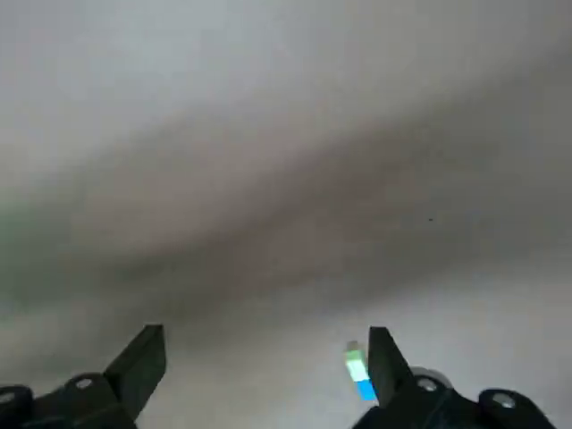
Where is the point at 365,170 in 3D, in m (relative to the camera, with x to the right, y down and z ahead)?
(0.087, -0.055, 0.391)

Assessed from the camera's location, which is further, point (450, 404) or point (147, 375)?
point (147, 375)

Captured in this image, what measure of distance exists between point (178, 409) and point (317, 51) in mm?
594

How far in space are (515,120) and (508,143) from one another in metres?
0.024

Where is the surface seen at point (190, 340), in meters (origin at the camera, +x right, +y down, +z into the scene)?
(-0.147, 0.183, 0.524)

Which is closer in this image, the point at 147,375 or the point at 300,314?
the point at 147,375

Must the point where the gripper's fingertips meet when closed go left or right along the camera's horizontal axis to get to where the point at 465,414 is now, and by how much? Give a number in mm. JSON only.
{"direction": "right", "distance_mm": 55}

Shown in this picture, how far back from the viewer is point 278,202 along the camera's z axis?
0.419 metres

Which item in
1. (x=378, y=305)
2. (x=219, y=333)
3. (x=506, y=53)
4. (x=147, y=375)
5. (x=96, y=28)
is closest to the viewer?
(x=147, y=375)

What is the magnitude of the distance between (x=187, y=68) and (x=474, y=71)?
294 millimetres

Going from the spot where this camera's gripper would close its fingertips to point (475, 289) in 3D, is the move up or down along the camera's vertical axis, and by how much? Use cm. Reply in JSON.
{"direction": "down", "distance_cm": 3.7}

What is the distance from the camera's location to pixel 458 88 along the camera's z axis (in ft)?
1.136

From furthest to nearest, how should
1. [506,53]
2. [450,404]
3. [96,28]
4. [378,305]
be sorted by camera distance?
[378,305]
[96,28]
[506,53]
[450,404]

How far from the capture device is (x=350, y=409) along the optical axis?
0.539 m

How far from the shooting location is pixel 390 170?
0.387 metres

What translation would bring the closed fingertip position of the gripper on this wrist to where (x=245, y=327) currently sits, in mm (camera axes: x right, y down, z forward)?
(-53, 106, 345)

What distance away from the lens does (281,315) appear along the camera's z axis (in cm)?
48.4

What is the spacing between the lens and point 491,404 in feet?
0.288

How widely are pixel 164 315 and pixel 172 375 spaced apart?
0.398 ft

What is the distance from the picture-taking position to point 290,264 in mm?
450

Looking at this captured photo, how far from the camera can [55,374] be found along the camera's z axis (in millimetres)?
597

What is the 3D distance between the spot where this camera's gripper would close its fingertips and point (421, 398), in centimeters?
7.9

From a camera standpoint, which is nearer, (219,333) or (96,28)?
(96,28)

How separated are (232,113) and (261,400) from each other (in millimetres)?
445

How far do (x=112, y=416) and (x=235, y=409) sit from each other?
568 millimetres

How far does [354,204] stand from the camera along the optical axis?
408 mm

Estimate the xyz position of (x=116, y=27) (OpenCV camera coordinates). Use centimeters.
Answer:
(-18.1, -20.3, 36.3)
